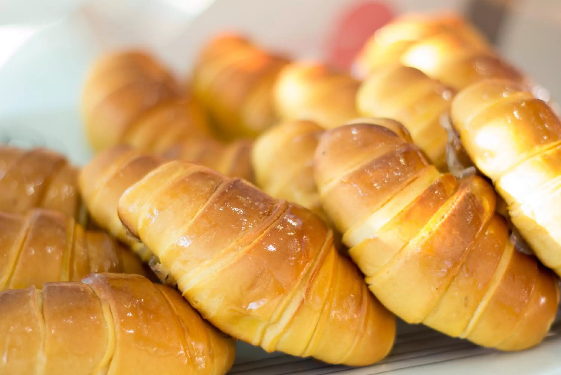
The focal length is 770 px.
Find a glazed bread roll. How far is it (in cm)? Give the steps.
Position in the image: (256, 266)
Edge pixels: (132, 185), (386, 351)
Apparent size = sqrt((386 - 132)^2 + (351 - 185)^2) = 303 px
Real size ≈ 11.5 cm
Depth = focal length * real size / apparent size = 770 * 11.5 / 303 = 29.2 cm
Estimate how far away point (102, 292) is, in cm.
28.2
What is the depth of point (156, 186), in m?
0.298
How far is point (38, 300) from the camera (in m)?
0.275
